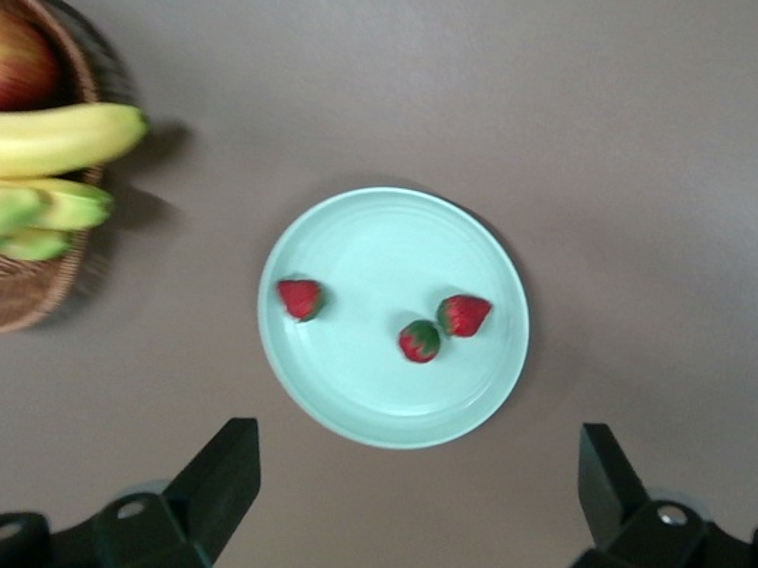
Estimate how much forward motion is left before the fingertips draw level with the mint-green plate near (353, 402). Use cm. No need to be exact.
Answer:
26 cm
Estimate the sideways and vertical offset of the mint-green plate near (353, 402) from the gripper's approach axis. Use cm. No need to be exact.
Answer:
7 cm left and 8 cm down
